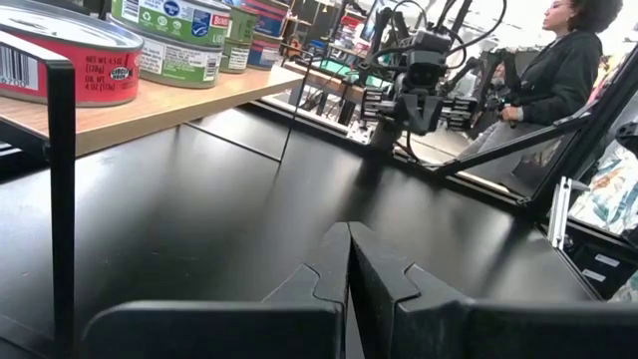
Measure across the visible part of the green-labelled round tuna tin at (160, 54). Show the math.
Actual size ≈ 3.3 cm
Endpoints: (153, 81), (165, 38)
Size in the image = √((165 − 153)² + (81 − 38)²) = 45 px
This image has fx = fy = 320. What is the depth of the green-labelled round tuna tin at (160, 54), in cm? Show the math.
Distance from the camera = focal length × actual size / size in the image = 320 × 3.3 / 45 = 23.5 cm
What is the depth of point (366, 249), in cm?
8.3
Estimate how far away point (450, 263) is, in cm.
42.6
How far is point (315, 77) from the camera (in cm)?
182.0
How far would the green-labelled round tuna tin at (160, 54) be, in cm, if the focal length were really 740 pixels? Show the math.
Distance from the camera = focal length × actual size / size in the image = 740 × 3.3 / 45 = 54.3 cm
